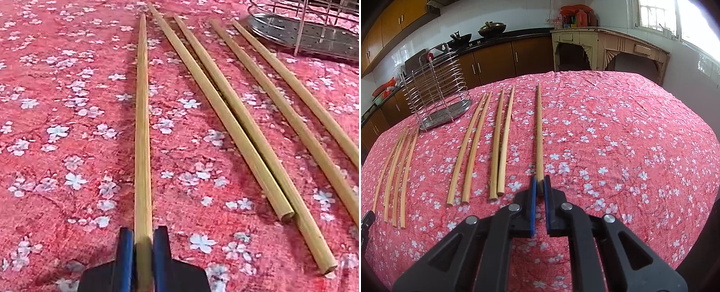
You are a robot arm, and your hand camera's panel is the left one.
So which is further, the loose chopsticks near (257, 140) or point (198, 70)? Point (198, 70).
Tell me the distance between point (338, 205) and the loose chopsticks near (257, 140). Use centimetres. 5.3 centimetres.
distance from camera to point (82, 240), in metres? 0.126 metres.
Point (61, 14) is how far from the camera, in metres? 0.298 metres.
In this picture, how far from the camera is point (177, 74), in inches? 8.9 inches.
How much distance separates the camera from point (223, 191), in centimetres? 15.4 centimetres.
